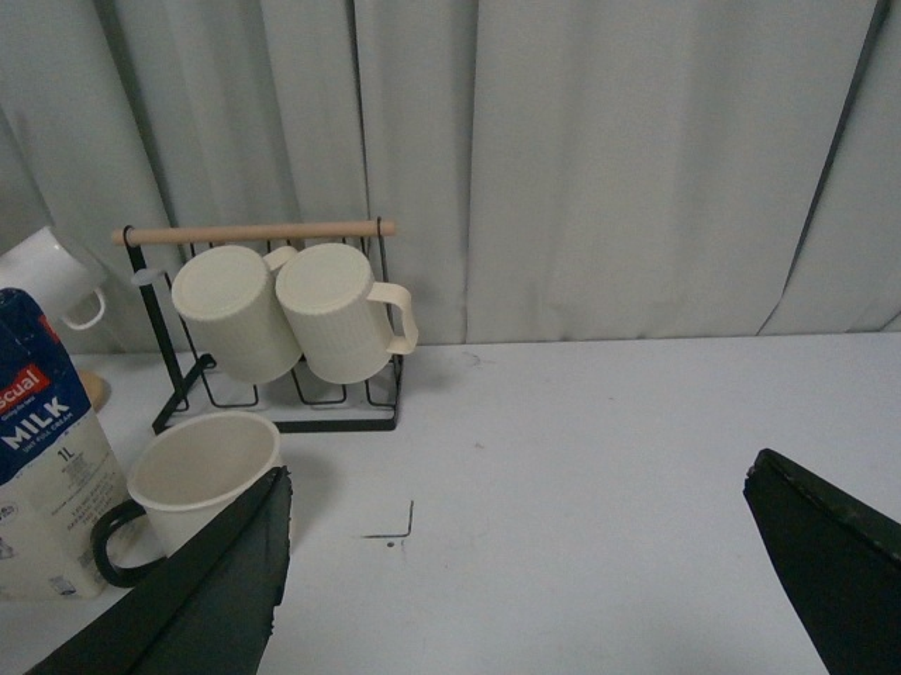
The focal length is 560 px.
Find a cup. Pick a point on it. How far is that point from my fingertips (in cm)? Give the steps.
Where the fingertips would meet: at (495, 470), depth ≈ 10.0 cm
Cup: at (223, 296), depth ≈ 42.6 cm
Forward = object depth - fingertip depth = 42.6 - 10.0 = 32.6 cm
Right of the fingertips ≈ -18.2 cm
Down from the fingertips ≈ -5.9 cm
Total distance = √(forward² + right² + down²) = √(32.6² + (-18.2)² + (-5.9)²) = 37.8 cm
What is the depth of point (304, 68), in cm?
46.1
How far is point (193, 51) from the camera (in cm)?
45.0
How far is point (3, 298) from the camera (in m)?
0.310
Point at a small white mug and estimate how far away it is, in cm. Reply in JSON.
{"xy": [330, 294], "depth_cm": 42.6}
